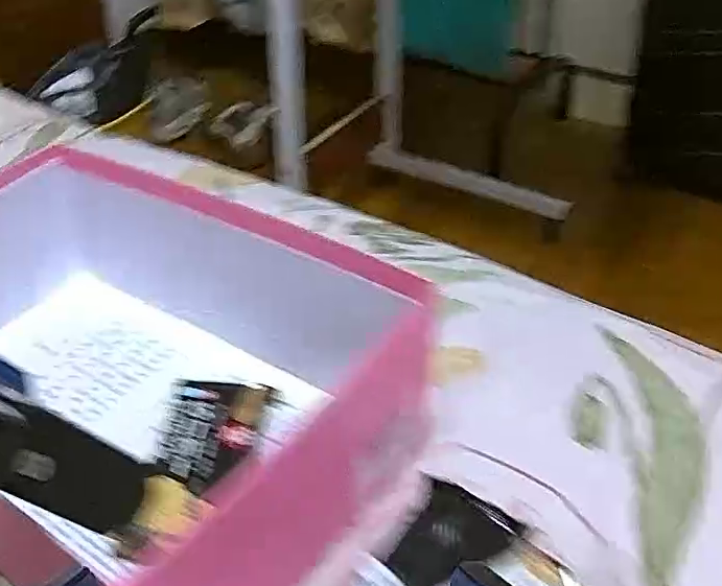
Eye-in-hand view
How far is the point at column 226, row 157 located from the point at column 573, row 336, in mm? Just the number.
=> 1194
What's the depth to the point at column 252, row 155, in mm? Just the number.
=> 1551
Looking at this photo, what's the depth of the point at column 226, row 157, in mm? Just the number.
=> 1582
If I'm looking through this camera, how far away is the point at column 370, row 72, in mm? Just the number.
=> 1597
how far apart the point at column 365, row 462 and the point at column 155, row 255
Answer in mm. Just the number.
=> 210
Need depth of the point at column 573, row 336 from the camera. Answer in mm. Just the number.
=> 504
Could you check which is nearer to the camera, the point at column 155, row 255 or the point at column 365, row 462?
=> point at column 365, row 462
